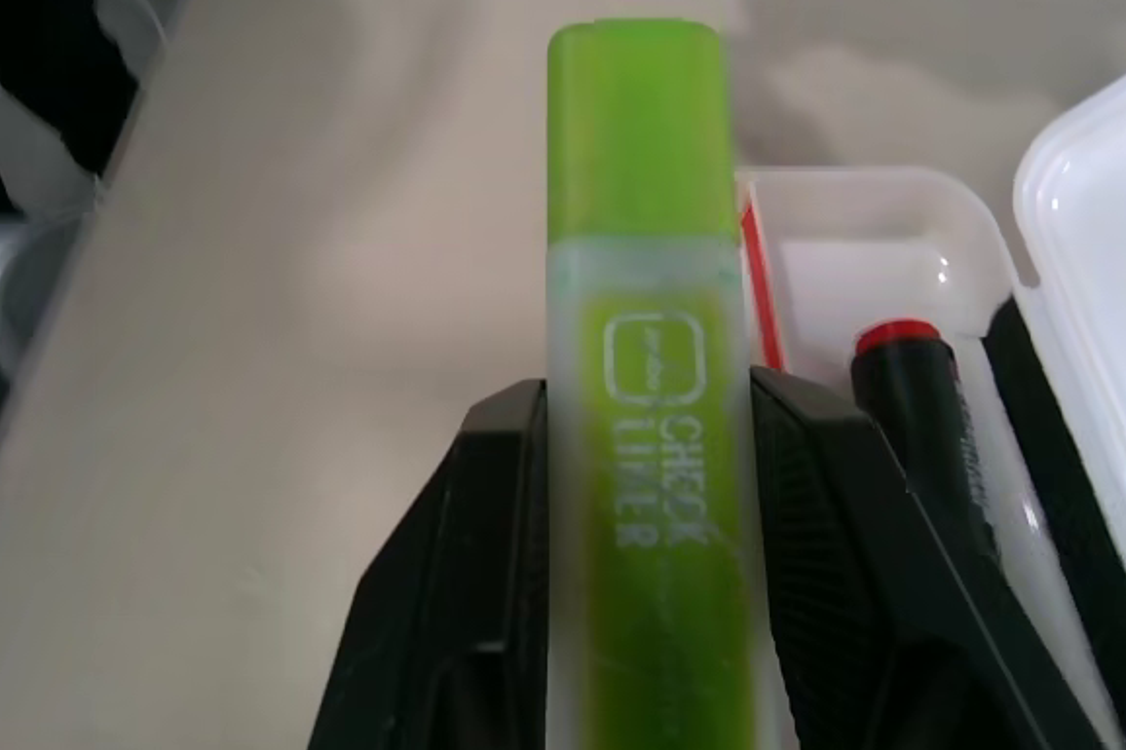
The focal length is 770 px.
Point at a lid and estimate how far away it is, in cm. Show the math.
Pixel: (639, 137)
Edges: (549, 130), (730, 128)
Span in the image = √((730 - 549)² + (130 - 128)²) = 181 px
Real span ≈ 2.4 cm
Distance = focal length · real span / span in the image = 770 · 2.4 / 181 = 10.2 cm
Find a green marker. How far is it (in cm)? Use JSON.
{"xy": [661, 717], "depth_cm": 7.6}
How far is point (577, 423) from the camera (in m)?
0.085
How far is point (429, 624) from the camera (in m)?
0.060
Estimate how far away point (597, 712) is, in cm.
7.7
